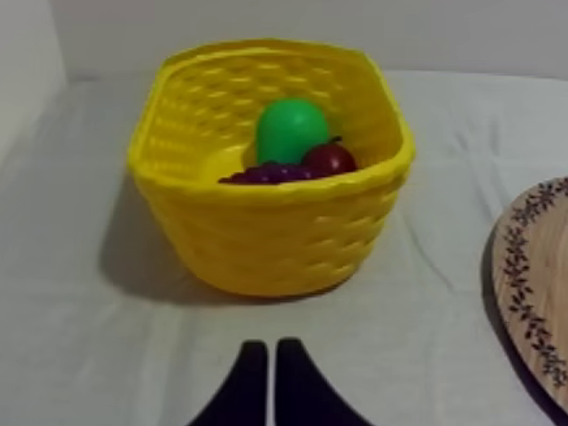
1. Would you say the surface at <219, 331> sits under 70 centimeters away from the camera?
yes
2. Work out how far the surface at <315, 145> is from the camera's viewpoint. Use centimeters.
Maybe 42.9 centimeters.
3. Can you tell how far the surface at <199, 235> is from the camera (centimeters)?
That's 30.6 centimeters.
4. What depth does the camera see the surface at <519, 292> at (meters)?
Looks like 0.335 meters.
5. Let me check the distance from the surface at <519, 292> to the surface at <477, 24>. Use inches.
They're about 16.9 inches apart.
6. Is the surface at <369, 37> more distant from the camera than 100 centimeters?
no
